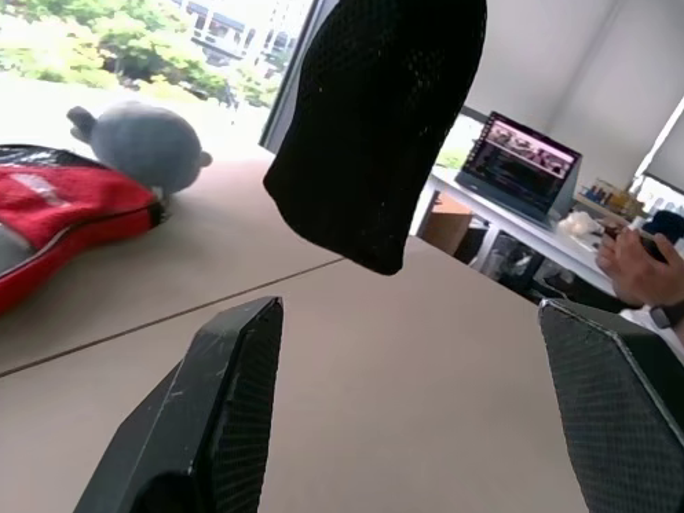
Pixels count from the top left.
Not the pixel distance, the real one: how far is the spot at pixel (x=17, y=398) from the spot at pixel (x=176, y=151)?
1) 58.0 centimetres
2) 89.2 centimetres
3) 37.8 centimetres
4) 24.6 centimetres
4) 24.6 centimetres
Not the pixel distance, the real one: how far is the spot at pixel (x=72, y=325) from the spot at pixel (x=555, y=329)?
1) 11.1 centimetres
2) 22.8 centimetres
2) 22.8 centimetres
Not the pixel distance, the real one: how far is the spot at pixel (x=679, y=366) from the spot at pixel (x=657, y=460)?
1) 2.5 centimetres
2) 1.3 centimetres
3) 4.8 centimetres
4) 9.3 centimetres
2) 1.3 centimetres
